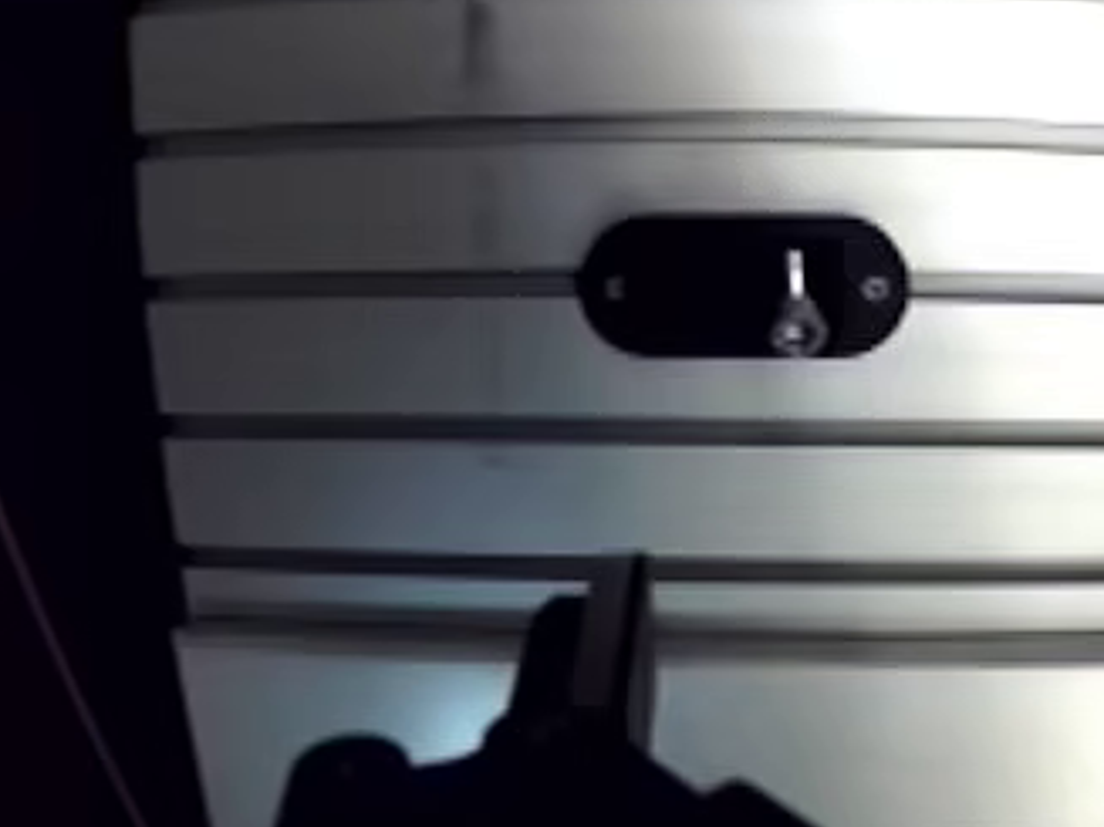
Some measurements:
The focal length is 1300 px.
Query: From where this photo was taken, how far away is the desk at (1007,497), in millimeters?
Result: That's 438mm.
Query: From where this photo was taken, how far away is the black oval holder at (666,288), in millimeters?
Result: That's 403mm.
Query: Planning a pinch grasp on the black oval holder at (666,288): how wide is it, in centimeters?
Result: It measures about 4.6cm.
